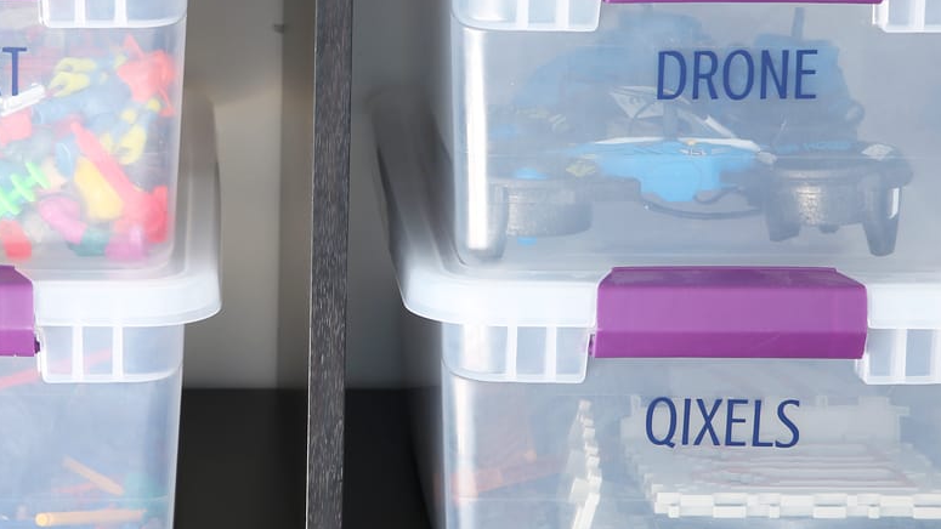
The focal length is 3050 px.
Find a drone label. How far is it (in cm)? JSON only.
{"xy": [737, 74], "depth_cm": 149.3}
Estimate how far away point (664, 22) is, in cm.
148.6
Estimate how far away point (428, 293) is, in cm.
153.4
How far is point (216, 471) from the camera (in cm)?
176.5
